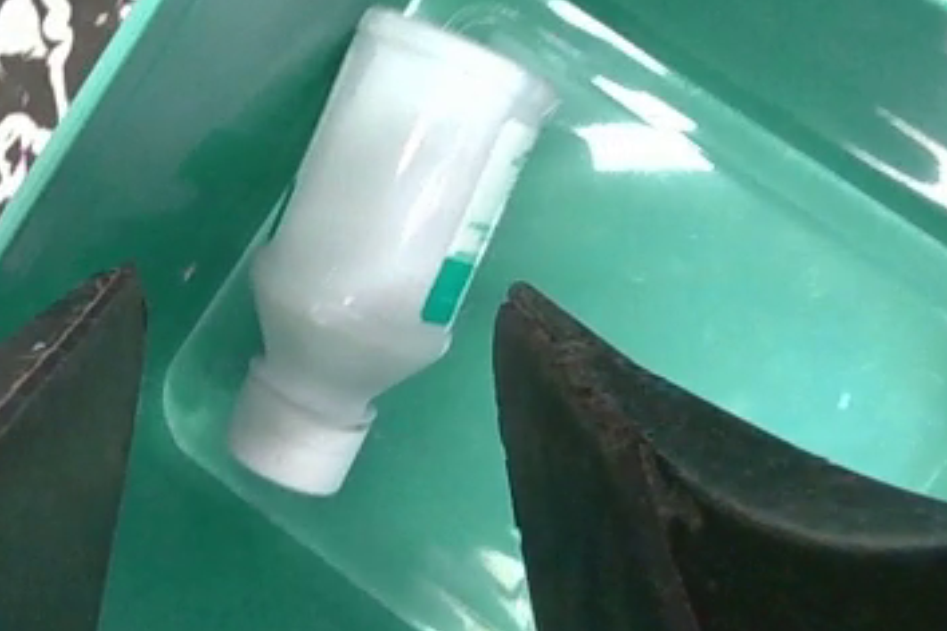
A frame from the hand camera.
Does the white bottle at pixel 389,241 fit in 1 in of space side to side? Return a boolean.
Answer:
False
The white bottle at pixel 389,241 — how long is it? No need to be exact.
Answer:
4 in
